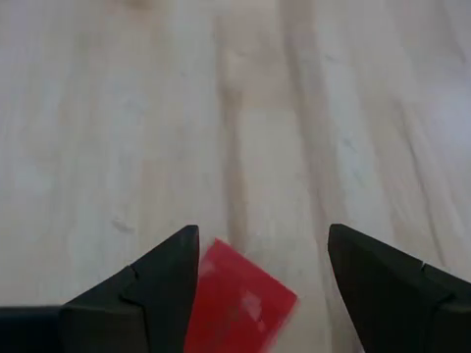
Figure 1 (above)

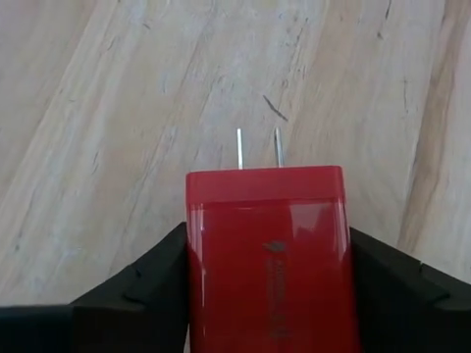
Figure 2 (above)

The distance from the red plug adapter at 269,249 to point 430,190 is 0.060 metres.
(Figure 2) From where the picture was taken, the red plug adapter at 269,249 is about 0.084 metres away.
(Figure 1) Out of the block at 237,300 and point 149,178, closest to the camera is the block at 237,300.
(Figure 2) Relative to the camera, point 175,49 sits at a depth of 0.112 metres.
